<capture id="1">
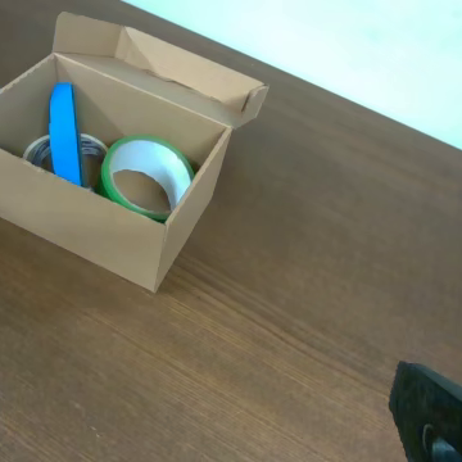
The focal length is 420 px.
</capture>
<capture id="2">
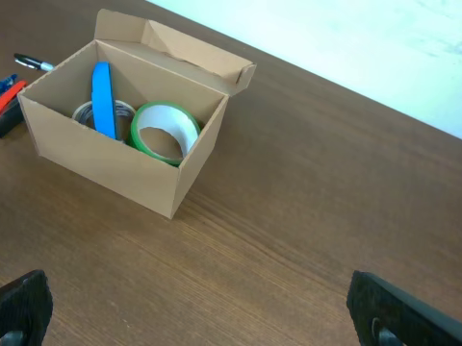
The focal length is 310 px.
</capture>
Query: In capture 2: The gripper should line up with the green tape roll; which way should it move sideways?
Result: Left.
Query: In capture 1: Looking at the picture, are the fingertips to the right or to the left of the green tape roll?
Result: Right.
